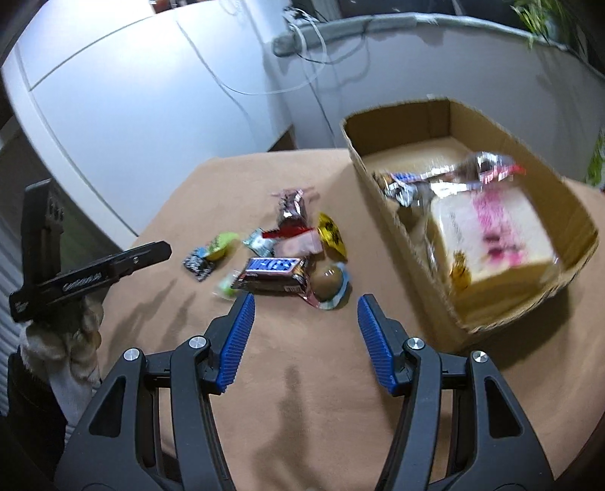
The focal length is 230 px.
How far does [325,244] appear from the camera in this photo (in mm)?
221

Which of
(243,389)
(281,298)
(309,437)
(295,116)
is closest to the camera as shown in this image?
(309,437)

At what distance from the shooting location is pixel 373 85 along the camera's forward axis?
537 millimetres

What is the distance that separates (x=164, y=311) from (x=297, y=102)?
0.720m

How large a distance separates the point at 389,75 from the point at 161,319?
72.2cm

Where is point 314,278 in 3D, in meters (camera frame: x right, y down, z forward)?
(0.008, 0.033, 0.186)

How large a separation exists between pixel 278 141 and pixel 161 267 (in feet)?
2.137

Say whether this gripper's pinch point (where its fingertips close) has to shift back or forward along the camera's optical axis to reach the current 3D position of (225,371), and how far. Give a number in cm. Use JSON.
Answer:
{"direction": "back", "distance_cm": 6.1}

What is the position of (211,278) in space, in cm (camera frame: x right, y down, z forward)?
(-10.2, 4.4, 24.0)

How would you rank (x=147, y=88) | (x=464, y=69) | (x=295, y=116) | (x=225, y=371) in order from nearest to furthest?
(x=225, y=371) < (x=147, y=88) < (x=464, y=69) < (x=295, y=116)

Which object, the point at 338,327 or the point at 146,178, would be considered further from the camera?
the point at 146,178

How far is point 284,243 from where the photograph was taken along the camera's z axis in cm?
22.4

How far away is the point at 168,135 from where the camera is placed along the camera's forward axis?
1.275ft

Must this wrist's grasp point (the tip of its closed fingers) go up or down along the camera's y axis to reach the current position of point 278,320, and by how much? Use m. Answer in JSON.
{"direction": "down", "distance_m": 0.033}

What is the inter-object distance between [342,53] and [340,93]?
135 mm

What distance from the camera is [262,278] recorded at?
0.199 metres

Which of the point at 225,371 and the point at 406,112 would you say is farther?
the point at 406,112

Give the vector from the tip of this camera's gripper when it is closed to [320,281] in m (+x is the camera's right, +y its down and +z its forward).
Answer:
(0.012, -0.002, 0.054)

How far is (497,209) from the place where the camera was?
0.424ft

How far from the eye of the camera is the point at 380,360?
77mm

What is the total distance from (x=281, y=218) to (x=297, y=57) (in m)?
0.612

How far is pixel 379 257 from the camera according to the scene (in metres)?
0.196

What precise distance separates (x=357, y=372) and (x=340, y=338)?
0.030 m

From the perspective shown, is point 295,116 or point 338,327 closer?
point 338,327

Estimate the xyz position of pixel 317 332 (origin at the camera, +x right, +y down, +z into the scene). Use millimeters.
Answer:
(11, 74, 172)

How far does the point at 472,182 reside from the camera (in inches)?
5.84

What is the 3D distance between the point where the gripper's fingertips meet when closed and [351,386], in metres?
0.075
